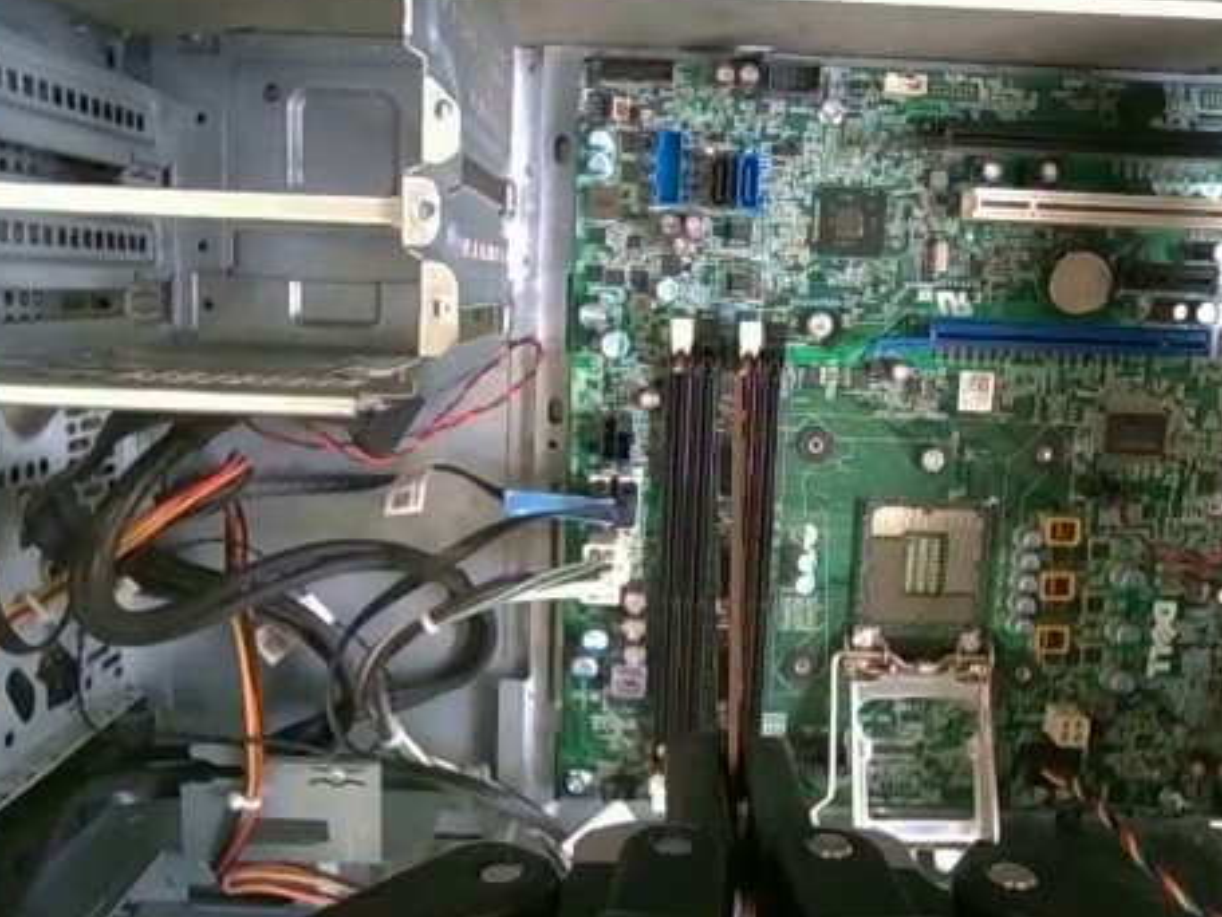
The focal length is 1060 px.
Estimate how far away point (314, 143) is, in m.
0.341
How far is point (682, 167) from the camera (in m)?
0.326
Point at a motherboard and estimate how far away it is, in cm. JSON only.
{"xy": [936, 419], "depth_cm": 34.3}
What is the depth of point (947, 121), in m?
0.323
